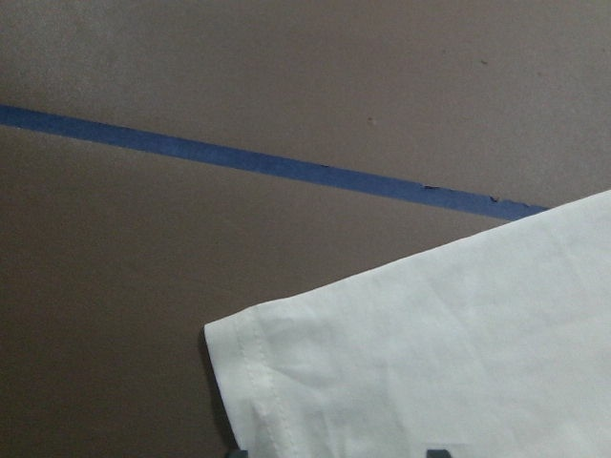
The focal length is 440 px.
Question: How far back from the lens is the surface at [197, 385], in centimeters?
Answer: I'd estimate 17 centimeters.

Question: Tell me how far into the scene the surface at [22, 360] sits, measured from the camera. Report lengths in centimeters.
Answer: Depth: 17 centimeters.

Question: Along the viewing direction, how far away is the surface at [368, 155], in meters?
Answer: Its depth is about 0.20 meters.

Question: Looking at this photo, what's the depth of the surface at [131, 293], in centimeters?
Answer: 18 centimeters from the camera.

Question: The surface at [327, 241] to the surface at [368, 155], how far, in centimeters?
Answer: 5 centimeters

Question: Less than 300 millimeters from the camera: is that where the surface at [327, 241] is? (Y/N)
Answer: Y

